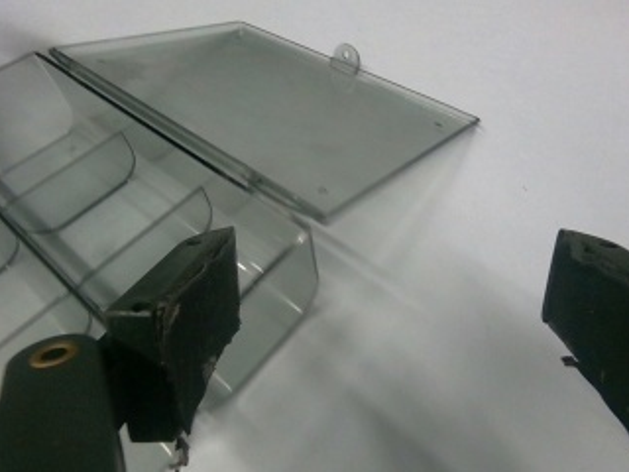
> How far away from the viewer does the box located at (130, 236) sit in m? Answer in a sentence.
From the lens, the box located at (130, 236) is about 0.198 m away.
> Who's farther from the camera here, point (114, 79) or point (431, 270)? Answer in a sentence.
Measured from the camera, the farther of point (114, 79) and point (431, 270) is point (114, 79).
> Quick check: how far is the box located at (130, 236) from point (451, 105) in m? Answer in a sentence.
The distance of the box located at (130, 236) from point (451, 105) is about 0.177 m.
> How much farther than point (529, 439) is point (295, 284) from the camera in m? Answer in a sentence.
The range offset of point (295, 284) beyond point (529, 439) is 0.042 m.
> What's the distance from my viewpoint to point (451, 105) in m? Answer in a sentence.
From where the picture was taken, point (451, 105) is about 0.230 m away.
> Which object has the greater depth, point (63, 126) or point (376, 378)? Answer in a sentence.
Of point (63, 126) and point (376, 378), the more distant from the viewpoint is point (63, 126).
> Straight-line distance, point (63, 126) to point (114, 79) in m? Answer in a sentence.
The 3D distance between point (63, 126) and point (114, 79) comes to 0.046 m.
